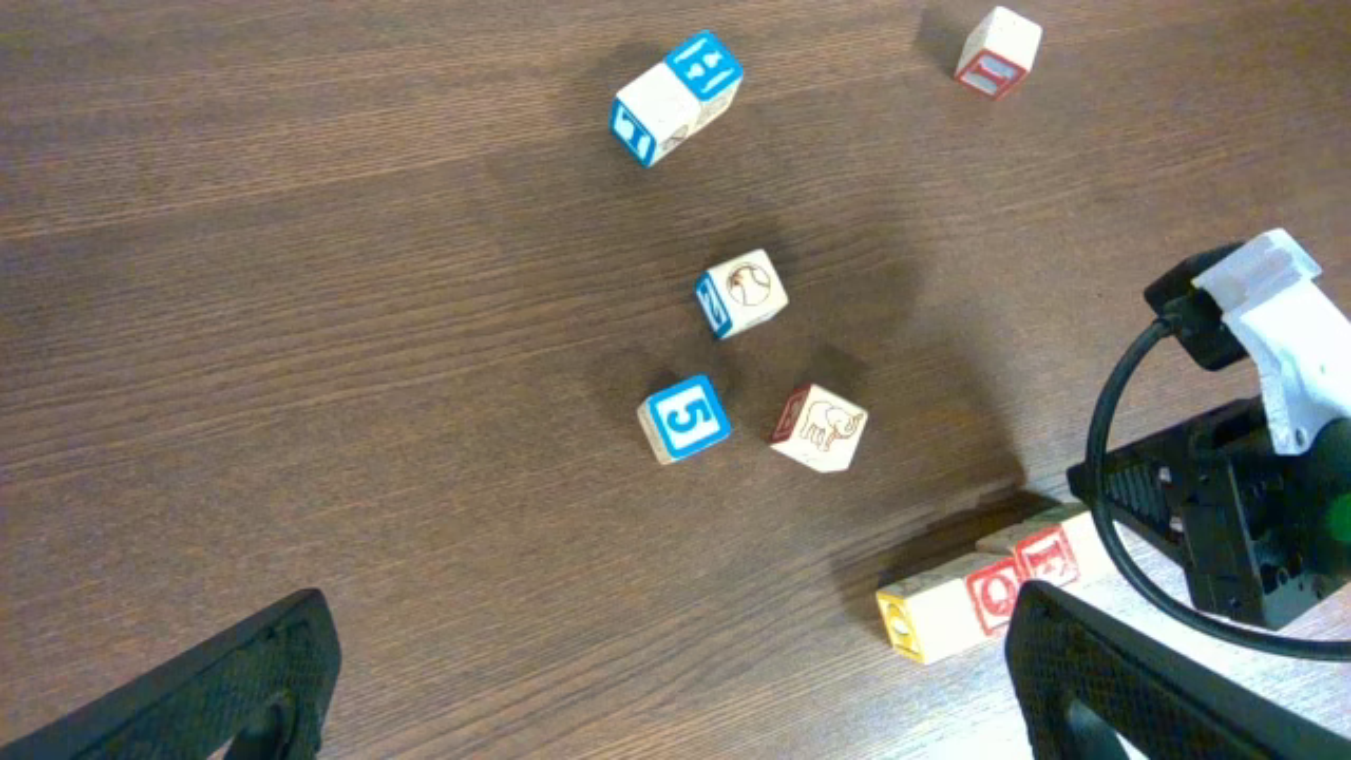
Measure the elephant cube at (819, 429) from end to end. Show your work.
Actual size ≈ 3.7 cm
Opposite edges: (784, 412), (856, 448)
Size in pixels = √((856 - 784)² + (448 - 412)²) = 80 px
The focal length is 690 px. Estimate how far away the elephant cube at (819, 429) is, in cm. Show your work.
Distance from the camera = focal length · actual size / size in pixels = 690 · 3.7 / 80 = 31.9 cm
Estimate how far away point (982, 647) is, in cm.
34.2
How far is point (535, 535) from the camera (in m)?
0.311
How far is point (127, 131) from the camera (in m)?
0.310
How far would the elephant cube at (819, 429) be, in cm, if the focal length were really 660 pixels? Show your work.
Distance from the camera = focal length · actual size / size in pixels = 660 · 3.7 / 80 = 30.5 cm
